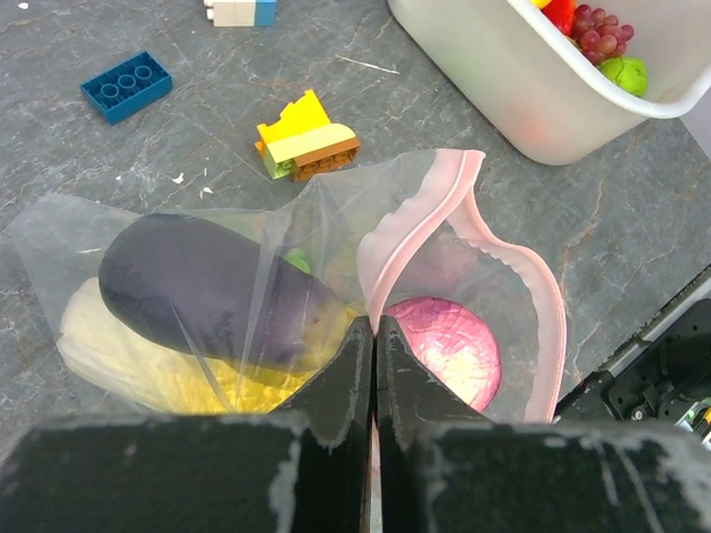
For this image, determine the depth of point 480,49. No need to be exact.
0.44 m.

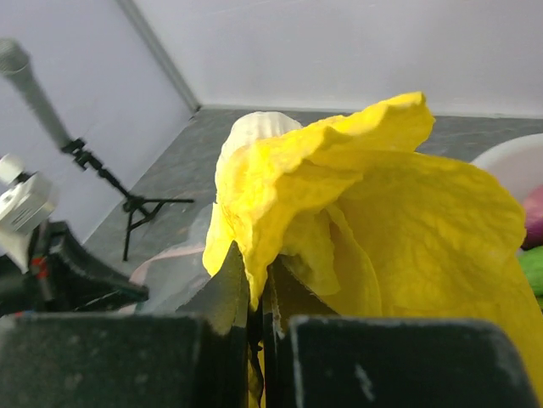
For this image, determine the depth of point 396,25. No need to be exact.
0.60 m.

